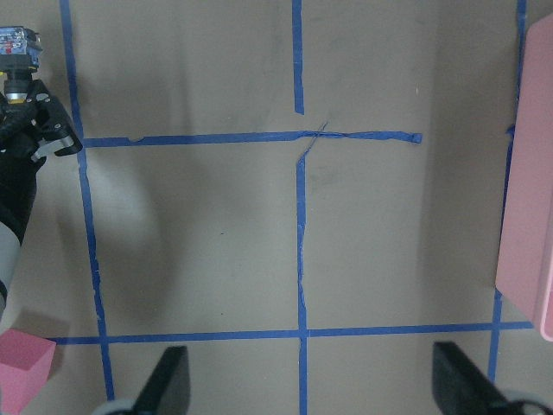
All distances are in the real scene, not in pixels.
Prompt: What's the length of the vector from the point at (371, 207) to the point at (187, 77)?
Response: My estimate is 24.9 cm.

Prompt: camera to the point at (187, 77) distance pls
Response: 42.7 cm.

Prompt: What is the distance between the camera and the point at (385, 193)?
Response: 45.4 cm.

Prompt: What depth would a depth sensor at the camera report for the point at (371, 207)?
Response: The depth is 45.7 cm.

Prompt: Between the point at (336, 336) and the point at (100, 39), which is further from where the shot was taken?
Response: The point at (336, 336), I'd say.

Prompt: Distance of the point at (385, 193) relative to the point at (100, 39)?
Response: That's roughly 34.9 cm.

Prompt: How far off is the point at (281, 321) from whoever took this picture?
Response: The depth is 48.4 cm.

